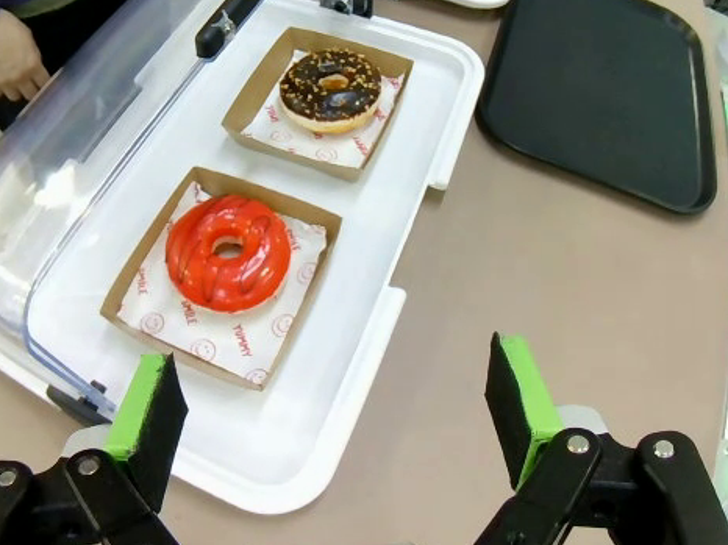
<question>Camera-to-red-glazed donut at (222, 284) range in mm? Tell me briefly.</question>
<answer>390mm or so.</answer>
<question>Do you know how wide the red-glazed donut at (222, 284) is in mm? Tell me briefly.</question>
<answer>About 91mm, judging by the image.</answer>
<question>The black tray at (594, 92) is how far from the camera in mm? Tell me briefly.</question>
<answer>Around 535mm.</answer>
